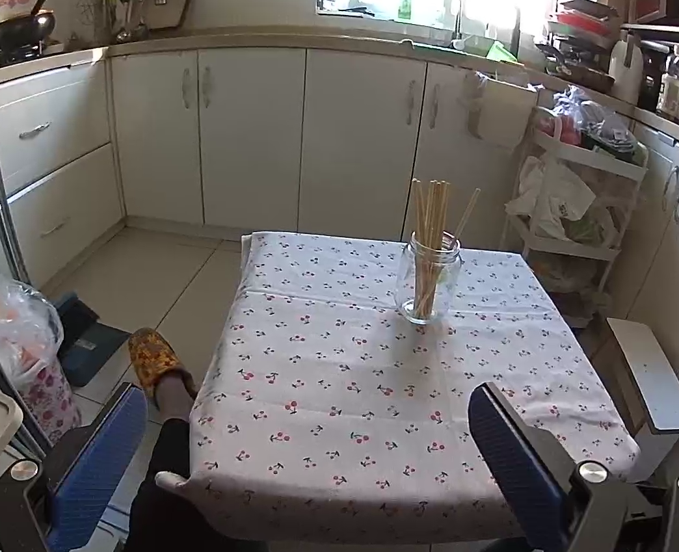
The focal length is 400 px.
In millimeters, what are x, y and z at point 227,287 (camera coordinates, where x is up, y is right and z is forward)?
(-39, -367, 1289)

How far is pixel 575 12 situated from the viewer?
1.069m

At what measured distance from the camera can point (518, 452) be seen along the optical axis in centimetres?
8.3

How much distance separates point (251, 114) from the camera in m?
1.229

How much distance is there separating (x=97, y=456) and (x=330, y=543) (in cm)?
36.3

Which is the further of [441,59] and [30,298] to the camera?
[441,59]

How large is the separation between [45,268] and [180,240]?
22.05 inches

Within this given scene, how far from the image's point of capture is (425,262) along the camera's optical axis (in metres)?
0.512

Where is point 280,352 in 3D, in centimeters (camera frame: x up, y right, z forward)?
(-9.3, -7.1, 48.1)

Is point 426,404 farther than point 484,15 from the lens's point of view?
No

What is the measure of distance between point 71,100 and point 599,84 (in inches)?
69.29

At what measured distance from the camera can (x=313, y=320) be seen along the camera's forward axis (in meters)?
0.541

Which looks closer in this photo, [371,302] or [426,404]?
[426,404]

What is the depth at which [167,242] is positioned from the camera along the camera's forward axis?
1476 mm

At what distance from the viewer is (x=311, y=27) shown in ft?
4.877

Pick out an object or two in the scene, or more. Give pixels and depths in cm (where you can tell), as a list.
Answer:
- cherry-print tablecloth [374, 391]: 44.7 cm
- clear glass jar [427, 285]
- bin bag [16, 333]: 58.2 cm

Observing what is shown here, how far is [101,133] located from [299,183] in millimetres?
777

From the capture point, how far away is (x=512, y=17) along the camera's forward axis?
50.28 inches
